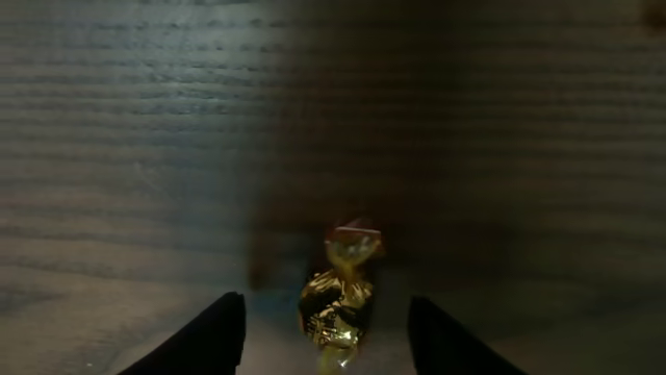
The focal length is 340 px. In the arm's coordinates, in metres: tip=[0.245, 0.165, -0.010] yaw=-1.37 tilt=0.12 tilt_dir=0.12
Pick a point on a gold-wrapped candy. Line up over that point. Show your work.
Gold-wrapped candy: pixel (336, 295)
Spot straight below the gripper: (332, 295)
Gap right in the picture ≈ 0.001 m
Gap up in the picture ≈ 0.008 m
Picture right, in the arm's axes = (cos(yaw), sin(yaw)) = (cos(-1.37), sin(-1.37)) = (0.199, -0.980)
Picture up, in the arm's axes = (-sin(yaw), cos(yaw)) = (0.980, 0.199)
Move = gap right × picture right + gap up × picture up = 0.001 × (0.199, -0.980) + 0.008 × (0.980, 0.199) = (0.008, 0.001) m
Goal = tip + move = (0.245, 0.165) + (0.008, 0.001) = (0.253, 0.166) m
Length of the move = √(0.008² + 0.001²) = 0.008 m
Lined up before the move (within 0.02 m)? 0.008 < 0.02, so yes
